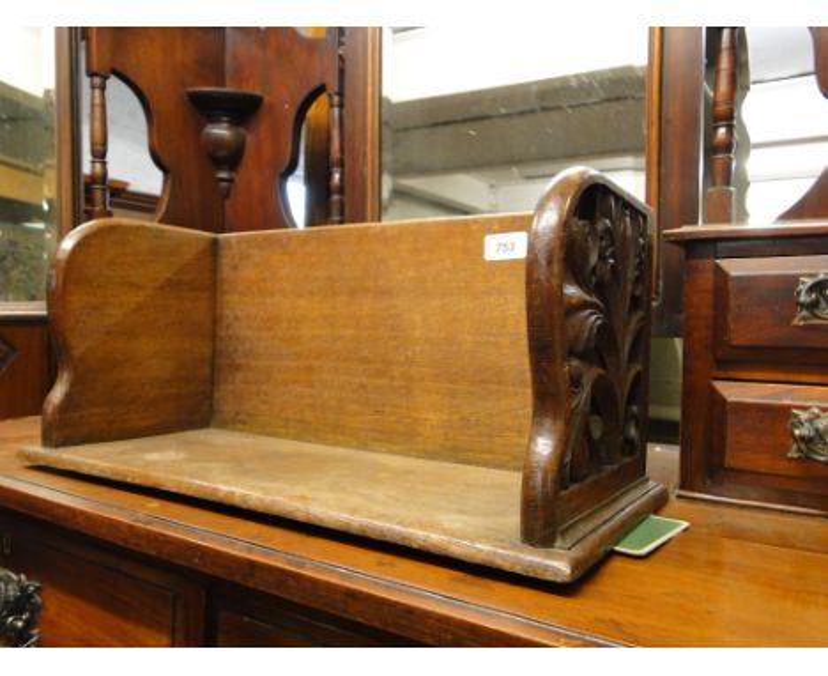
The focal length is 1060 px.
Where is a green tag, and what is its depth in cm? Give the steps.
Position in the image: (650, 535)
Edges: (614, 549), (685, 521)
Apparent span = √((685 - 614)² + (549 - 521)²) = 76 px
Actual span ≈ 5.1 cm
Depth = focal length × actual span / apparent span = 1060 × 5.1 / 76 = 71.1 cm
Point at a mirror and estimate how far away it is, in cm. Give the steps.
Position in the image: (506, 114)
Edges: (383, 135), (644, 89)
Apparent span = √((644 - 383)² + (135 - 89)²) = 265 px
Actual span ≈ 26.8 cm
Depth = focal length × actual span / apparent span = 1060 × 26.8 / 265 = 107.2 cm
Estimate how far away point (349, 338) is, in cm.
91.4
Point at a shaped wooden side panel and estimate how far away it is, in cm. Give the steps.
Position in the image: (130, 331)
Edges: (112, 439), (147, 225)
Apparent span = √((147 - 112)² + (439 - 225)²) = 217 px
Actual span ≈ 19.0 cm
Depth = focal length × actual span / apparent span = 1060 × 19.0 / 217 = 92.8 cm
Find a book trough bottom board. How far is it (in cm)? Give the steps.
Position in the image: (356, 492)
Edges: (22, 450), (621, 535)
Apparent span = √((621 - 22)² + (535 - 450)²) = 605 px
Actual span ≈ 43.3 cm
Depth = focal length × actual span / apparent span = 1060 × 43.3 / 605 = 75.9 cm
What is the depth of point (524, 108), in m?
1.052
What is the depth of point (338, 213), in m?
1.156
